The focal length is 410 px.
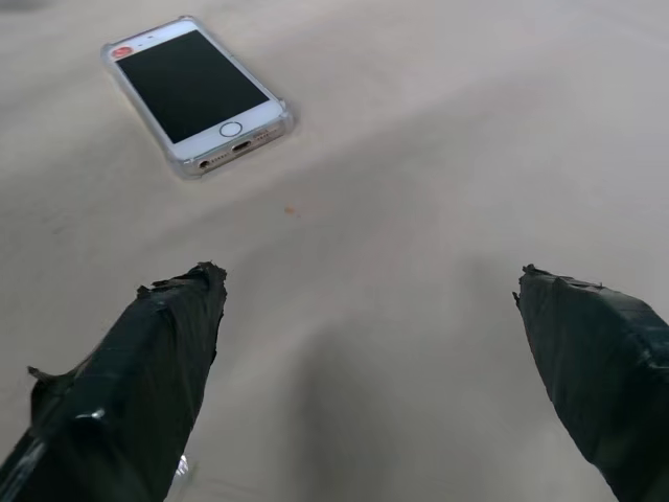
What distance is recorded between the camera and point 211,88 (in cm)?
19.6

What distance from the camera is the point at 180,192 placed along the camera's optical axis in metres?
0.163

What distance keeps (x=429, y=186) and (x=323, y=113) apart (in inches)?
2.36

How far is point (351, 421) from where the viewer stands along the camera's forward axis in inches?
4.23

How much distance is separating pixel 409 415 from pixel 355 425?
0.014m

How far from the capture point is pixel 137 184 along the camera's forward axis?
16.8cm

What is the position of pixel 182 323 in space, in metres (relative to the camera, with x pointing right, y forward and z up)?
(-0.026, 0.073, -0.013)

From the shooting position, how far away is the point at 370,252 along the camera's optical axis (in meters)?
0.139

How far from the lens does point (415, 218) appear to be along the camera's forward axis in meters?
0.146

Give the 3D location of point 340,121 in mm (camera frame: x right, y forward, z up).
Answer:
(5, 177, 55)

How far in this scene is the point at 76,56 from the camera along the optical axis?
22.9 cm

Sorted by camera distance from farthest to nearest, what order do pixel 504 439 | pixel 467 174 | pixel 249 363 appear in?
pixel 467 174 > pixel 249 363 > pixel 504 439

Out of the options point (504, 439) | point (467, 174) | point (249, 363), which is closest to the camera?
point (504, 439)

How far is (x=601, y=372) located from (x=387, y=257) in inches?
3.02

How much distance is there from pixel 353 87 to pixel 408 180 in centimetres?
6.0

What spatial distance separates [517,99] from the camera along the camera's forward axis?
17.6 cm

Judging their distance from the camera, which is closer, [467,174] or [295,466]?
[295,466]

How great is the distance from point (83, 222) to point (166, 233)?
36 mm

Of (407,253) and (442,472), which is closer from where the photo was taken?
(442,472)

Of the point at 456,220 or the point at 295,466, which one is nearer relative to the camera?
the point at 295,466

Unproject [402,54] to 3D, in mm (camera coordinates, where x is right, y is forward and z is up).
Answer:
(37, 200, 95)

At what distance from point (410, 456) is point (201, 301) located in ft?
0.205

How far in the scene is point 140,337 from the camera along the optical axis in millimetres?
64
